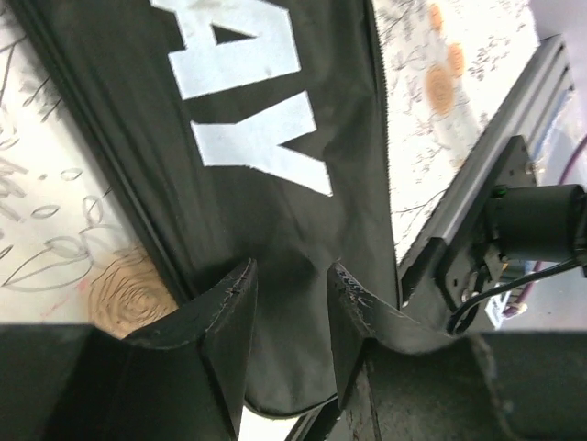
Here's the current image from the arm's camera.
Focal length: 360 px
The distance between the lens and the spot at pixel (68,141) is 12.7 cm.
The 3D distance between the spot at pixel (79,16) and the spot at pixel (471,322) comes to 31.0 cm.
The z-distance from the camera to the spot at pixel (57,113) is 12.5 cm.
